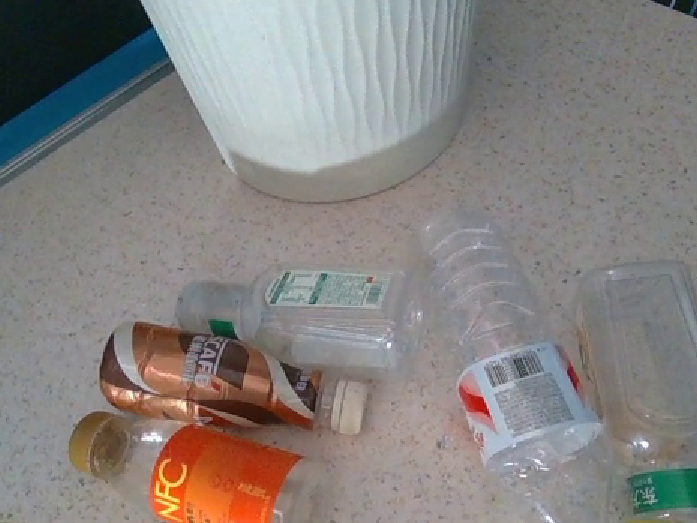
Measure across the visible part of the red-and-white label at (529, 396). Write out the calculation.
Physical size ≈ 5.9 cm
Opposite edges: (467, 414), (578, 383)
Apparent size = √((578 - 467)² + (414 - 383)²) = 115 px
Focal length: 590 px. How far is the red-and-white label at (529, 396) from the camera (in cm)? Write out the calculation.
Depth = focal length · physical size / apparent size = 590 · 5.9 / 115 = 30.3 cm
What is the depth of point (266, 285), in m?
0.374
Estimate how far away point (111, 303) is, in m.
0.461
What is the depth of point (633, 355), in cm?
31.1
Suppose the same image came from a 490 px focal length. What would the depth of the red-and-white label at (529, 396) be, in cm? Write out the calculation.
Depth = focal length · physical size / apparent size = 490 · 5.9 / 115 = 25.1 cm
